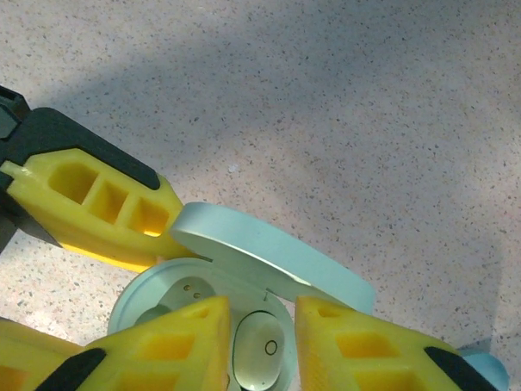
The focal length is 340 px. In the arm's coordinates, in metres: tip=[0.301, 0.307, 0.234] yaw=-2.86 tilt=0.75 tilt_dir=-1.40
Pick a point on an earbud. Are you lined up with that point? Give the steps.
Earbud: at (257, 356)
Going straight down, the gripper lands at: (259, 311)
Error right in the picture ≈ 0.000 m
Error up in the picture ≈ -0.012 m
Picture right, in the arm's axes = (cos(yaw), sin(yaw)) = (cos(-2.86), sin(-2.86)) = (-0.961, -0.278)
Picture up, in the arm's axes = (-sin(yaw), cos(yaw)) = (0.278, -0.961)
Move = error right × picture right + error up × picture up = 0.000 × (-0.961, -0.278) + (-0.012) × (0.278, -0.961) = (-0.003, 0.012) m
Goal = tip + move = (0.301, 0.307) + (-0.003, 0.012) = (0.298, 0.319) m
Length of the move = √((-0.003)² + 0.012²) = 0.012 m
Lined up (within 0.02 m)? 0.012 < 0.02, so yes
